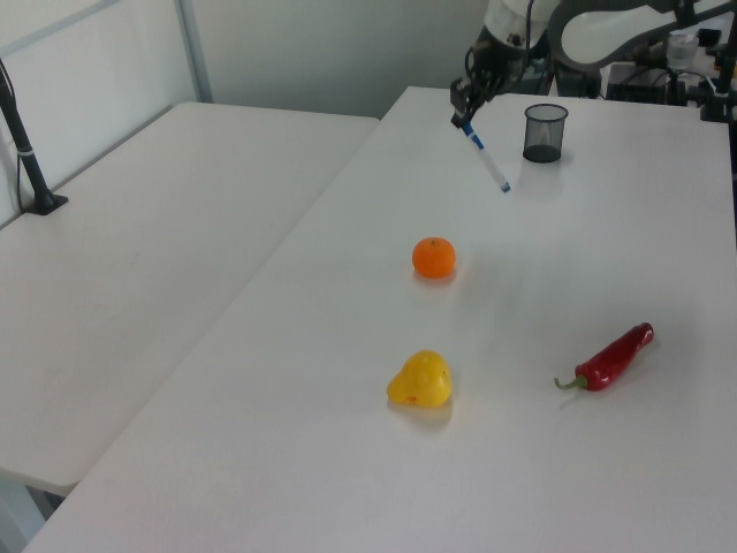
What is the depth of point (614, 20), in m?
0.854
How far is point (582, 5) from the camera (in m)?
0.863
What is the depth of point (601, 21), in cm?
85.7
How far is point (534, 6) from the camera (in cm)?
95.9
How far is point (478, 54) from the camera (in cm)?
105.0
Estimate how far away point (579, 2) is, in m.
0.864
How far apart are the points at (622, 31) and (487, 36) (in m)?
0.224
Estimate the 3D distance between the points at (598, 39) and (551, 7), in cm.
13.1
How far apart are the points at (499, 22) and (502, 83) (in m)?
0.157
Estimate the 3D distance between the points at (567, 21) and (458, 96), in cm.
23.4
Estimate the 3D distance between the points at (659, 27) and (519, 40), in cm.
20.5
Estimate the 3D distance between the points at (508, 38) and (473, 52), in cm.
7.3
